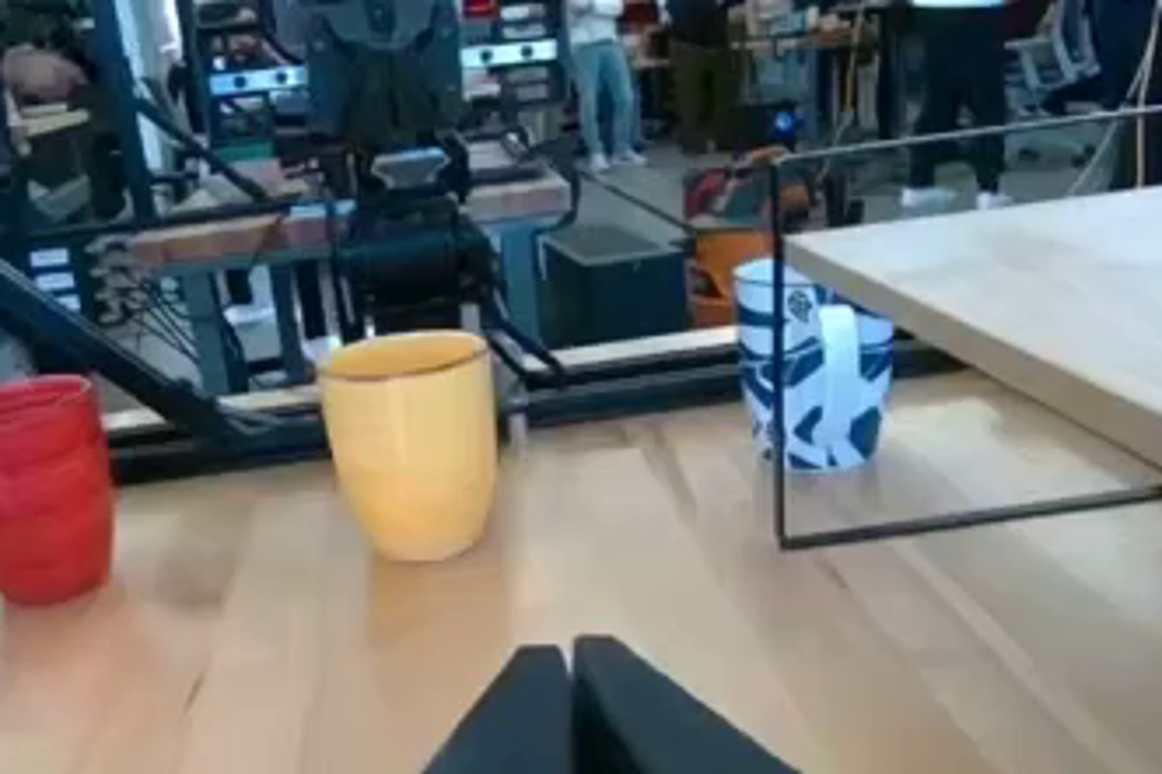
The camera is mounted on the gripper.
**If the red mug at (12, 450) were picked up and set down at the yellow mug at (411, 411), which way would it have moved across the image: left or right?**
right

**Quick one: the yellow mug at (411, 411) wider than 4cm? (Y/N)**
Y

